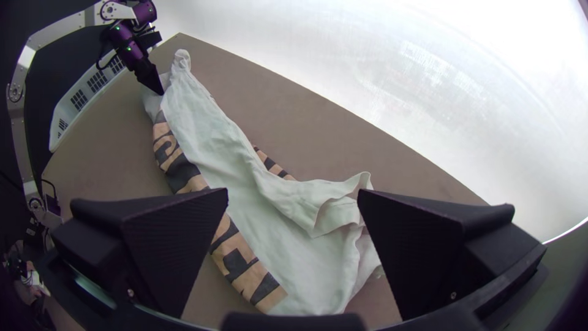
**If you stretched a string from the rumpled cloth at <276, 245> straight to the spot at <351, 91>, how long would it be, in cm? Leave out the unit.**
37.0

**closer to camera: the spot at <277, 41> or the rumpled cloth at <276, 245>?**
rumpled cloth at <276, 245>

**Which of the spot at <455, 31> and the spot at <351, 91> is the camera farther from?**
spot at <351, 91>

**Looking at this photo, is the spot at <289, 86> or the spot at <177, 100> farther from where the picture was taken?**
spot at <289, 86>

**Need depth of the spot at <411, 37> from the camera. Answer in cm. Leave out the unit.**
32.1

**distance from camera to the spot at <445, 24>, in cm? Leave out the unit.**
26.8

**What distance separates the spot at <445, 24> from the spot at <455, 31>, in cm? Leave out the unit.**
2.4

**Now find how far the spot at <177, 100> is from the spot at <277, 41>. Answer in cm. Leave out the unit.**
28.1

